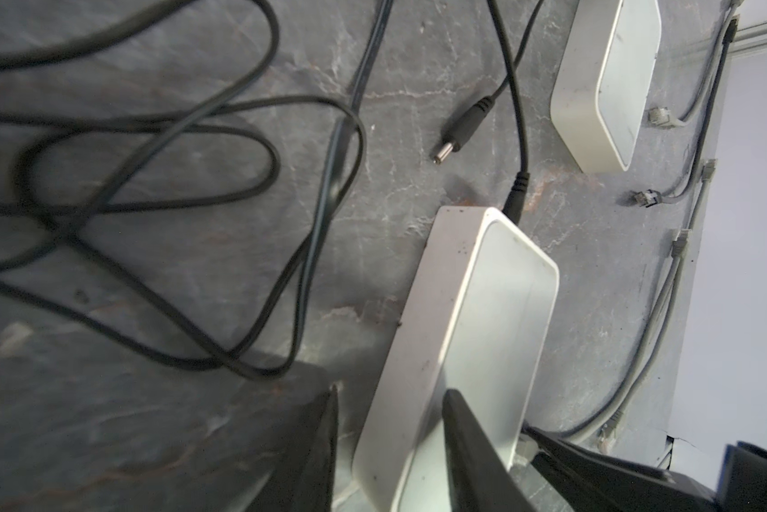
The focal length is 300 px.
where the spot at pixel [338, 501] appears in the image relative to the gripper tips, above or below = below
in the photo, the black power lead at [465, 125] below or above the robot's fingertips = above
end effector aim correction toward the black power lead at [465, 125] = 33 mm to the right / 72 mm up
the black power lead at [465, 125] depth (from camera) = 115 mm
